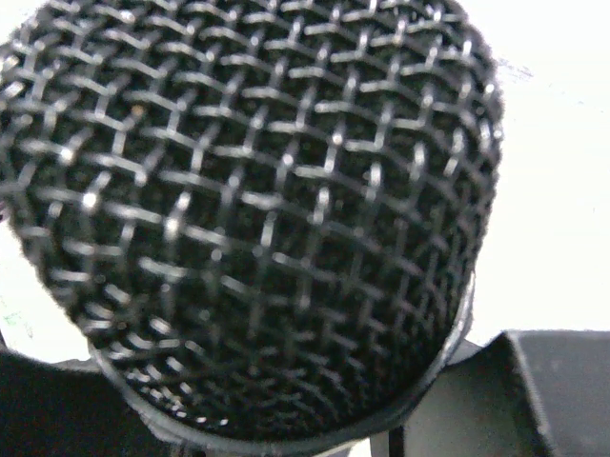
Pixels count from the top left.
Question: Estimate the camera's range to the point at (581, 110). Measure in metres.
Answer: That's 0.501 m.

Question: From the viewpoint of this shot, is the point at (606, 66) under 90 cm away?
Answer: yes

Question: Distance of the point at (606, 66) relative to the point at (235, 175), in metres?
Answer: Close to 0.594 m.

